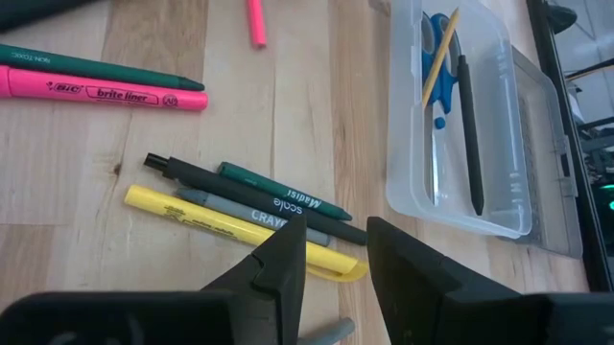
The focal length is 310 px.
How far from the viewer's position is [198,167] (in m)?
0.150

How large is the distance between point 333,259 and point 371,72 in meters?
0.151

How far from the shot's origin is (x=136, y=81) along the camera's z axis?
14.3 cm

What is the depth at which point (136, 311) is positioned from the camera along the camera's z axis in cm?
3.6

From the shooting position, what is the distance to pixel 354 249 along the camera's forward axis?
0.200m

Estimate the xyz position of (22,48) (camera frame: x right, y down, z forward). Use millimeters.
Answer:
(-112, -50, 122)

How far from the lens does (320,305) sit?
0.587 feet

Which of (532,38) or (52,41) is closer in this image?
(52,41)

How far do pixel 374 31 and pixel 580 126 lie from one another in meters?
3.439

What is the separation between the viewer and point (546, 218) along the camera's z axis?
344 millimetres

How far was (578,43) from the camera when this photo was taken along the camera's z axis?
340.3 centimetres

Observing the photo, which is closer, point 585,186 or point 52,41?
point 52,41

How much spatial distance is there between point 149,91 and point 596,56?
15.234 ft

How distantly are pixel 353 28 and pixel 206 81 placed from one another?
0.136 m

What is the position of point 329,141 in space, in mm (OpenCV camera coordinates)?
(14, -22, 208)

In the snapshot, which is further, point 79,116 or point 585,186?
point 585,186

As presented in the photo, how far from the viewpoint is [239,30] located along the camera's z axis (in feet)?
0.616

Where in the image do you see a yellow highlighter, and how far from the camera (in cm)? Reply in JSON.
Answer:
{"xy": [193, 213], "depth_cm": 14.3}
